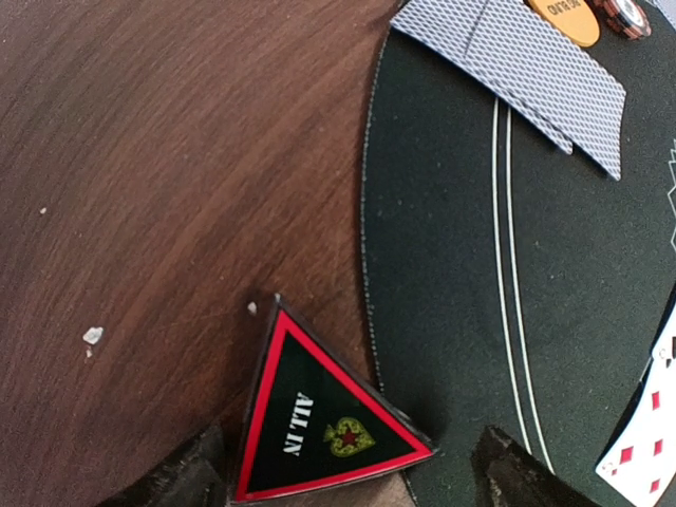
Looking at this photo, what's the depth of the spot at (164,165)? I need it in inches. No need to be exact. 4 inches.
Which is closer: the spot at (126,337), the spot at (564,263)? The spot at (126,337).
what's the real distance the spot at (218,147) to the spot at (476,101)
I need it in inches. No need to be exact. 4 inches.
